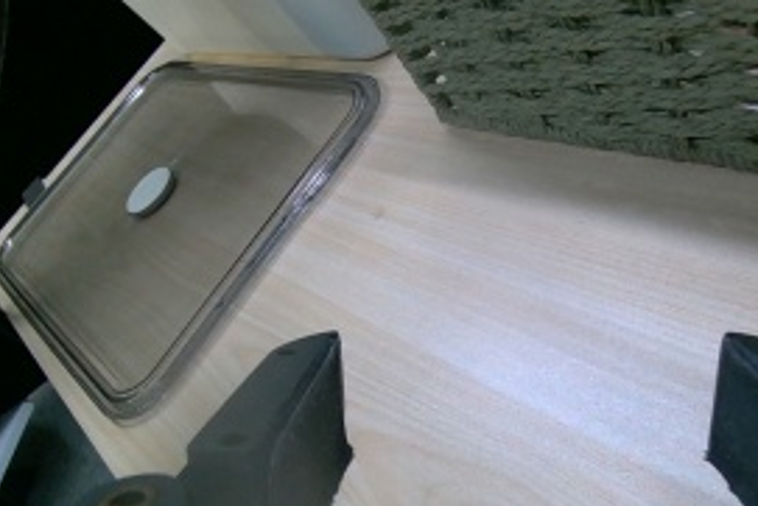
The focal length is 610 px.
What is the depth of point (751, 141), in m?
0.17
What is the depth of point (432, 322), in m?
0.21
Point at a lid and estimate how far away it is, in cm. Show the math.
Pixel: (144, 239)
Opposite edges: (56, 351), (278, 70)
Span in pixels = √((278 − 56)² + (351 − 70)²) = 358 px
Actual span ≈ 20.4 cm
Distance = focal length × actual span / span in pixels = 610 × 20.4 / 358 = 34.8 cm
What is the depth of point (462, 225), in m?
0.22
